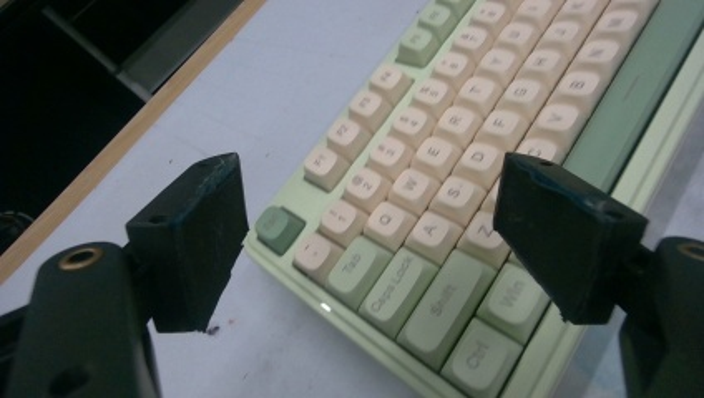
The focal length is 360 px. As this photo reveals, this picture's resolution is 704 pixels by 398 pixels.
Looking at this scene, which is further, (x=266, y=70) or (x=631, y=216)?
(x=266, y=70)

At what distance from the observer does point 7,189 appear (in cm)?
134.0

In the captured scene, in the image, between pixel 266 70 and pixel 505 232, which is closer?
pixel 505 232

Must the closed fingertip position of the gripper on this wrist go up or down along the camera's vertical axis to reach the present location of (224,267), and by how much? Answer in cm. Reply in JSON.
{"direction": "down", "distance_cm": 2.2}

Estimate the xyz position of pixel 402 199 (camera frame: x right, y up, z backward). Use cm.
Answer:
(2.1, 0.0, -15.4)

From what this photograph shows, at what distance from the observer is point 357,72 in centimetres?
26.3

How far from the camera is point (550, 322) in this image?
4.61 inches

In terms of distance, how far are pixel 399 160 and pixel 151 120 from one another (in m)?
0.345

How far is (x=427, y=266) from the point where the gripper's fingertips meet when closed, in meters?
0.048

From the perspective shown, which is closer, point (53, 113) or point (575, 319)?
point (575, 319)

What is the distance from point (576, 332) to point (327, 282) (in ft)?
0.292

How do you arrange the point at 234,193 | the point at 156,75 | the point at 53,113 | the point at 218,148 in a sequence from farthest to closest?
the point at 156,75
the point at 53,113
the point at 218,148
the point at 234,193

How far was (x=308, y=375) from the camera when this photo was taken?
0.536 ft

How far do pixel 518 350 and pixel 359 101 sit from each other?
130 millimetres

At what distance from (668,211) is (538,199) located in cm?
9.4

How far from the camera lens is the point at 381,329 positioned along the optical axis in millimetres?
135

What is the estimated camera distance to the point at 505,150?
149 mm

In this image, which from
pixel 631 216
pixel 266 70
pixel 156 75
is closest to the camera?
pixel 631 216

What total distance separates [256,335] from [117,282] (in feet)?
0.439

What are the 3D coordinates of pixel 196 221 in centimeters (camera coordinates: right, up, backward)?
(-3.4, -0.5, -7.7)

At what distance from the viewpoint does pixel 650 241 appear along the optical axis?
13.5 cm

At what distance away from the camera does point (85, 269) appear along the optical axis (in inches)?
2.61

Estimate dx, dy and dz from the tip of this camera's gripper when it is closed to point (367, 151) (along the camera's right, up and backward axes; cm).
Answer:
(0.3, 1.9, -6.9)

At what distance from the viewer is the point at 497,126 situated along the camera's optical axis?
0.153m

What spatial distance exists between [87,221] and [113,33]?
1367 millimetres

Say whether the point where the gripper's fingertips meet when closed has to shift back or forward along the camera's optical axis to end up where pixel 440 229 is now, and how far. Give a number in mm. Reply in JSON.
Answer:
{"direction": "forward", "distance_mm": 33}

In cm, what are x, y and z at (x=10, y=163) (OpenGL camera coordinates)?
(-125.3, 13.3, -131.3)
